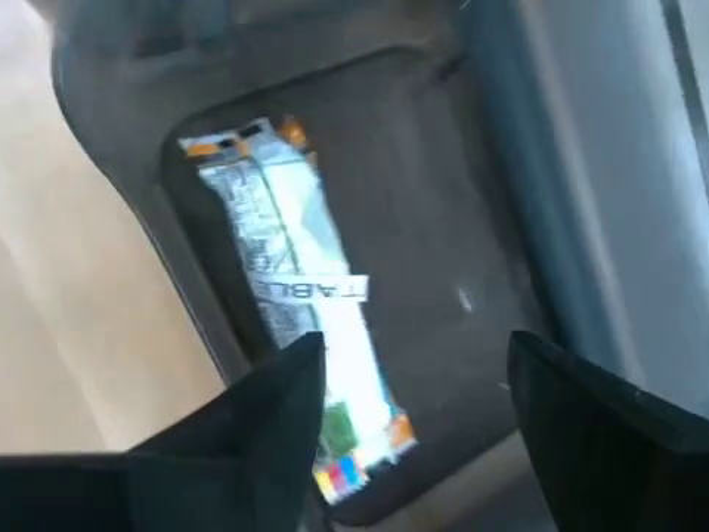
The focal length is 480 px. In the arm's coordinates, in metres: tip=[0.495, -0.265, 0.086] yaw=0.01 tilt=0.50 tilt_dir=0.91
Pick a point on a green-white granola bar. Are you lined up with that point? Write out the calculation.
Green-white granola bar: pixel (346, 352)
Spot straight below the gripper: (354, 327)
Offset right in the picture ≈ -0.003 m
Offset up in the picture ≈ -0.008 m
Picture right, in the arm's axes = (cos(yaw), sin(yaw)) = (cos(0.01), sin(0.01)) = (1.000, 0.010)
Picture up, in the arm's axes = (-sin(yaw), cos(yaw)) = (-0.010, 1.000)
Move = offset right · picture right + offset up · picture up = -0.003 · (1.000, 0.010) + (-0.008) · (-0.010, 1.000) = (-0.003, -0.008) m
Target = tip + move = (0.495, -0.265) + (-0.003, -0.008) = (0.492, -0.273) m
Distance to move = √((-0.003)² + (-0.008)²) = 0.009 m
Lined up (within 0.02 m)? 0.009 < 0.02, so yes
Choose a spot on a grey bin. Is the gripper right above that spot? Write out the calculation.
Grey bin: pixel (485, 222)
Spot straight below the gripper: (354, 327)
Offset right in the picture ≈ 0.068 m
Offset up in the picture ≈ 0.041 m
Picture right, in the arm's axes = (cos(yaw), sin(yaw)) = (cos(0.01), sin(0.01)) = (1.000, 0.010)
Picture up, in the arm's axes = (-sin(yaw), cos(yaw)) = (-0.010, 1.000)
Move = offset right · picture right + offset up · picture up = 0.068 · (1.000, 0.010) + 0.041 · (-0.010, 1.000) = (0.068, 0.042) m
Target = tip + move = (0.495, -0.265) + (0.068, 0.042) = (0.563, -0.223) m
Distance to move = √(0.068² + 0.042²) = 0.080 m
Lined up (within 0.02 m)? 0.080 ≥ 0.02, so no
